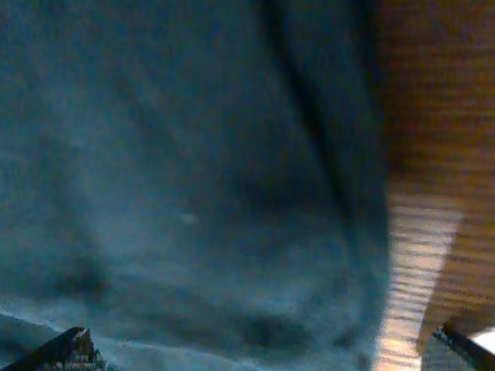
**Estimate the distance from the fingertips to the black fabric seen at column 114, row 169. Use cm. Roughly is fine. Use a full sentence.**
Measured at the fingertips, my distance to the black fabric seen at column 114, row 169 is 5 centimeters.

